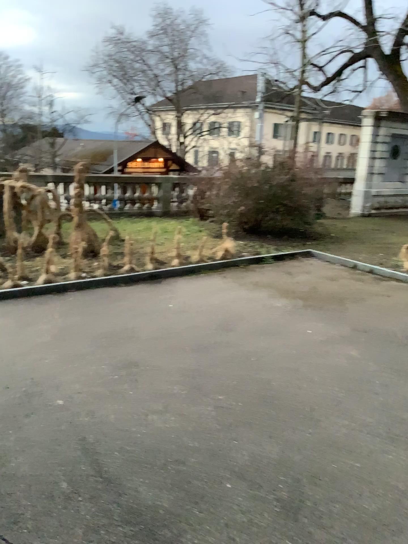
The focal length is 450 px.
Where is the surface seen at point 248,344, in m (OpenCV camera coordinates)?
(0.38, 0.65, 3.75)

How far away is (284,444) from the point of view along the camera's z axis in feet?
8.11

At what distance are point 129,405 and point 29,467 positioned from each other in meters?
0.71

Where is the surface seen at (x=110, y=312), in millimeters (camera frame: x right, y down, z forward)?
(-891, 446, 4348)

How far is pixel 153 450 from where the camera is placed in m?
2.37

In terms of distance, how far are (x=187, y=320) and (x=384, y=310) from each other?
2.07 metres

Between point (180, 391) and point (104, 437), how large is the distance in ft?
2.15

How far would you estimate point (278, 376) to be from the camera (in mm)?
3225

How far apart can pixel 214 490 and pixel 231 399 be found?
821mm

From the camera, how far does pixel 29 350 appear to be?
3465 millimetres

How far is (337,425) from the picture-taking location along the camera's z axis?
2.67 m

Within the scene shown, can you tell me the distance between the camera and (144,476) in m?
2.19

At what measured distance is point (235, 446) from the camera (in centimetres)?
244

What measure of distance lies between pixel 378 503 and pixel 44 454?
64.2 inches

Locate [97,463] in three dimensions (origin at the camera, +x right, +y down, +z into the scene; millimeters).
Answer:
(-526, 984, 2256)

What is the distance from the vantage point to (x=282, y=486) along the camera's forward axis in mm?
2152

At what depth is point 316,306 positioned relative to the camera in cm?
474

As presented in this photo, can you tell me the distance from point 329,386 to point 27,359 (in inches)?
85.6
